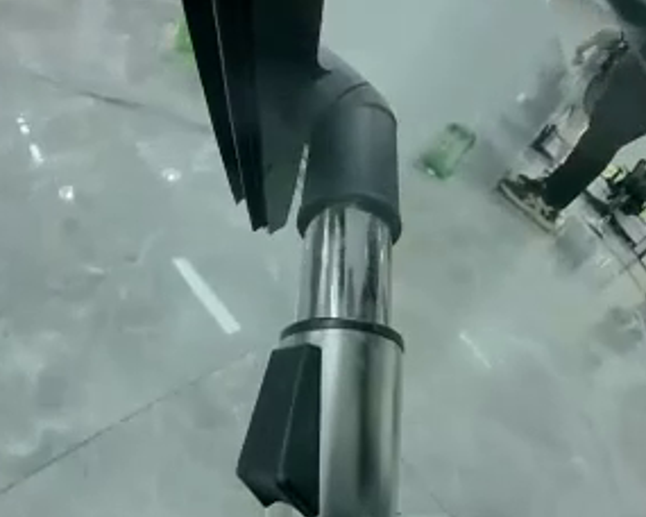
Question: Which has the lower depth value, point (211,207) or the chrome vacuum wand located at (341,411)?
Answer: The nearer one is the chrome vacuum wand located at (341,411).

